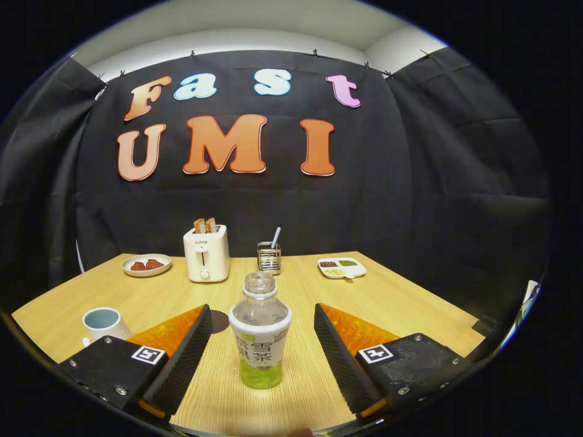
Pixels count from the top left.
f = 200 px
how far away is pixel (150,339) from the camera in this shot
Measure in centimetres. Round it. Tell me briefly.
Pixel (150,339) appears at a camera distance of 7 centimetres.
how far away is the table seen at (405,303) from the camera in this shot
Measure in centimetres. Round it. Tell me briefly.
The table seen at (405,303) appears at a camera distance of 41 centimetres.
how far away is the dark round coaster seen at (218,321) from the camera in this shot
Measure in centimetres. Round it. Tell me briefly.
The dark round coaster seen at (218,321) appears at a camera distance of 36 centimetres.
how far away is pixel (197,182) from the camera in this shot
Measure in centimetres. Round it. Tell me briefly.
Pixel (197,182) appears at a camera distance of 77 centimetres.
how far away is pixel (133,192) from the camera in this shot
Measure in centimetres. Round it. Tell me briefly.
Pixel (133,192) appears at a camera distance of 75 centimetres.
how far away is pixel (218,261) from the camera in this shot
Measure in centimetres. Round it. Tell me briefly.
Pixel (218,261) appears at a camera distance of 56 centimetres.
